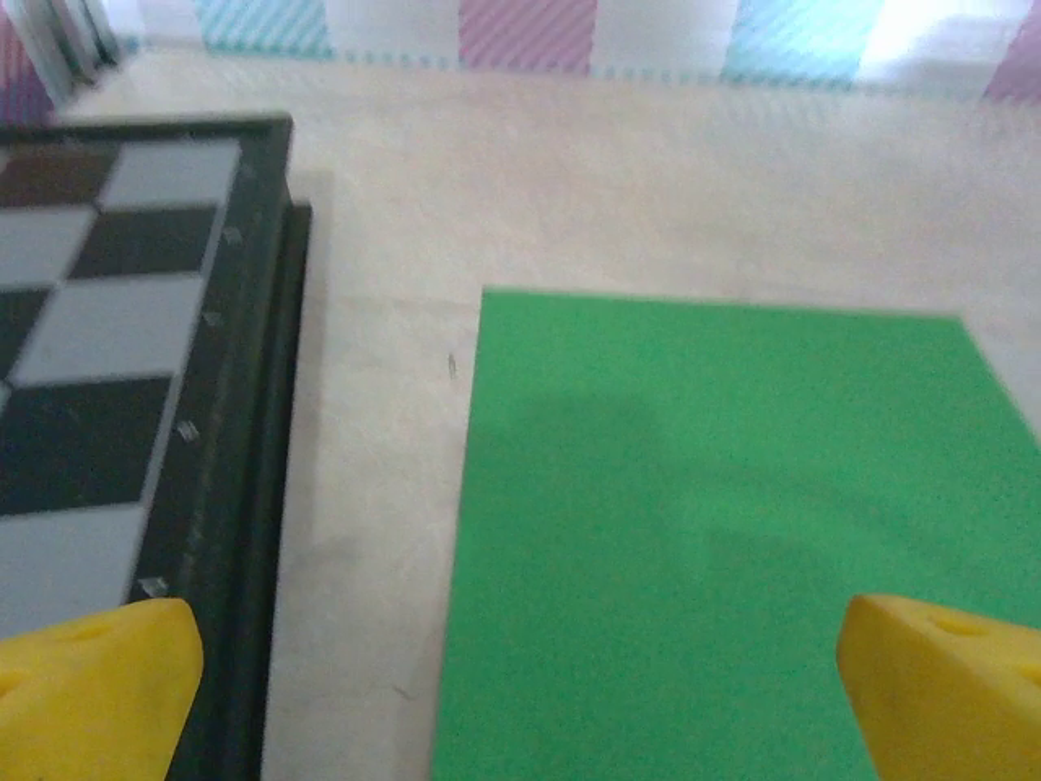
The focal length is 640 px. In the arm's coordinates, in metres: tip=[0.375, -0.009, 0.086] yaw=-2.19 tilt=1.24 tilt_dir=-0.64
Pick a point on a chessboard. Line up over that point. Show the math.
Chessboard: pixel (213, 472)
Going straight down, the gripper lands at: (497, 767)
Gap right in the image ≈ -0.069 m
Gap up in the image ≈ 0.052 m
Image right, in the arm's axes = (cos(yaw), sin(yaw)) = (cos(-2.19), sin(-2.19)) = (-0.580, -0.814)
Image up, in the arm's axes = (-sin(yaw), cos(yaw)) = (0.814, -0.580)
Move = gap right × image right + gap up × image up = -0.069 × (-0.580, -0.814) + 0.052 × (0.814, -0.580) = (0.082, 0.026) m
New position = tip + move = (0.375, -0.009) + (0.082, 0.026) = (0.457, 0.017) m
Distance to move = √(0.082² + 0.026²) = 0.086 m
Lined up to begin with (within 0.02 m)? 0.086 ≥ 0.02, so no
